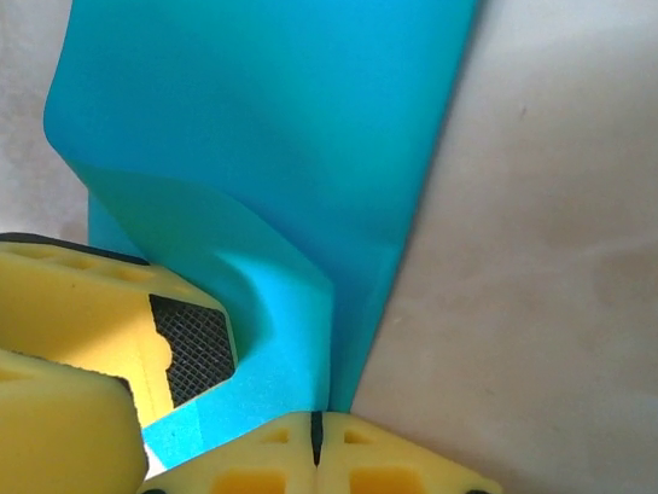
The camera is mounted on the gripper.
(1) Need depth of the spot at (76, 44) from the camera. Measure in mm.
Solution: 116
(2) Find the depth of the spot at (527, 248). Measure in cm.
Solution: 6.3
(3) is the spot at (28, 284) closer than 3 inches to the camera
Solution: no
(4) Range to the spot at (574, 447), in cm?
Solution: 6.4
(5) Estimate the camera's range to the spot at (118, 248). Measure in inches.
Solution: 4.9
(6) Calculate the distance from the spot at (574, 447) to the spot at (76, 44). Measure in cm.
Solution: 13.4
